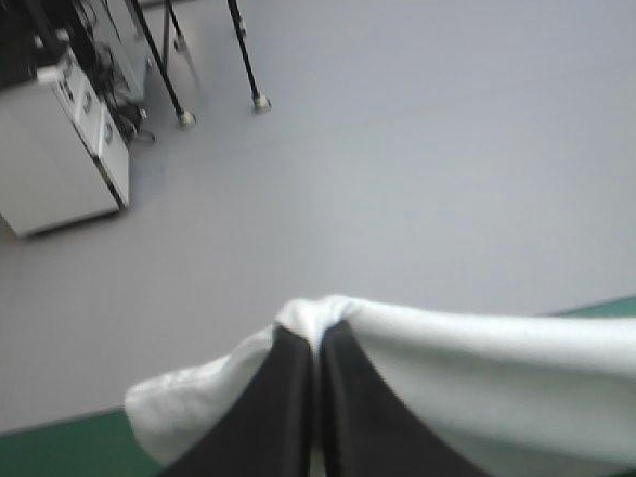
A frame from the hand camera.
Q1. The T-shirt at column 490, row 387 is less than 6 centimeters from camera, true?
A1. no

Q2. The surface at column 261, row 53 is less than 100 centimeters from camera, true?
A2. no

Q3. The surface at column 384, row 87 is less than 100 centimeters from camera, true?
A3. no

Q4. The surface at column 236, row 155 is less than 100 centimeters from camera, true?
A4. no

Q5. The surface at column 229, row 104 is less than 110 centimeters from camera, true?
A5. no

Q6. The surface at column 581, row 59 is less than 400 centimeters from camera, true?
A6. yes

